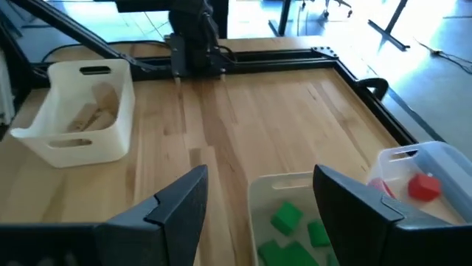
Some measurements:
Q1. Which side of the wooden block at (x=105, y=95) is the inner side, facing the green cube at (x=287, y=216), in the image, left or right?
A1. right

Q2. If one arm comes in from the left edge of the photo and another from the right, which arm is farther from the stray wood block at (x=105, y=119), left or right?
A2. right

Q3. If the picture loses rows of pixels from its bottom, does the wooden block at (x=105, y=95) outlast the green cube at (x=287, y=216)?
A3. yes

